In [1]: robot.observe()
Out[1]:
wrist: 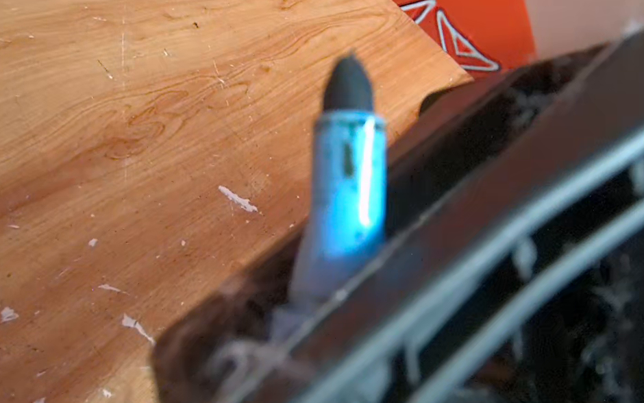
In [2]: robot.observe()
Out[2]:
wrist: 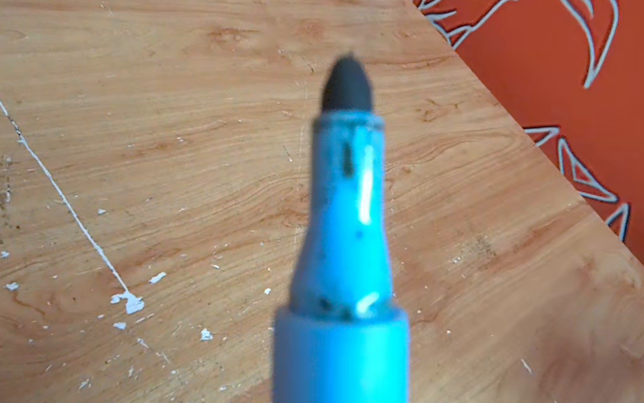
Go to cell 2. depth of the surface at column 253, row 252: 0.312 metres.
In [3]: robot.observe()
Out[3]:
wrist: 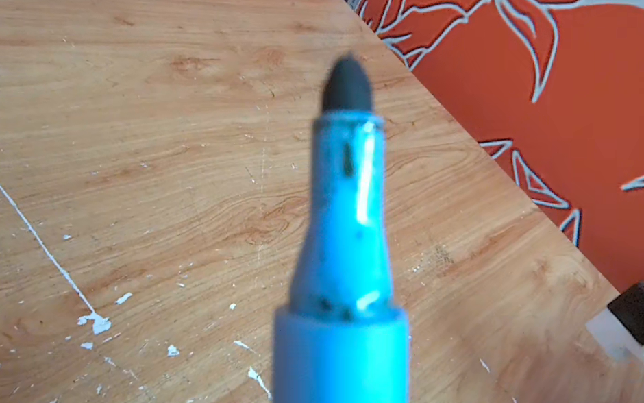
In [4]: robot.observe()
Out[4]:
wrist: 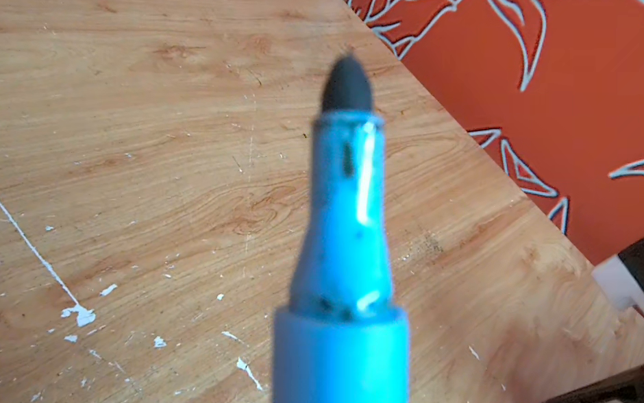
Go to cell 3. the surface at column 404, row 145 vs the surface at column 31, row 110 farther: The surface at column 404, row 145.
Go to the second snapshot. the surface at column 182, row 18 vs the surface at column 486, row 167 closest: The surface at column 182, row 18.
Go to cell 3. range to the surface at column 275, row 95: 0.498 metres.
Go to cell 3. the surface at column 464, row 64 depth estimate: 0.734 metres.
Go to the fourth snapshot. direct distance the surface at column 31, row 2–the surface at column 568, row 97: 0.634 metres.
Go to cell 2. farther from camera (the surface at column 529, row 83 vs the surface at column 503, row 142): The surface at column 529, row 83.
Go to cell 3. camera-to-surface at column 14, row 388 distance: 0.226 metres.
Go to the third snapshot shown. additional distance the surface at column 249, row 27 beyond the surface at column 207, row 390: 0.297 metres.
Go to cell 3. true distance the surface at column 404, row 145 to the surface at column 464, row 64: 0.256 metres.
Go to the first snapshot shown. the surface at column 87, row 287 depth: 0.230 metres.
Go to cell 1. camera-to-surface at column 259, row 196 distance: 0.314 metres.
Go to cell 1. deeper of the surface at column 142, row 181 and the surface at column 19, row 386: The surface at column 142, row 181.
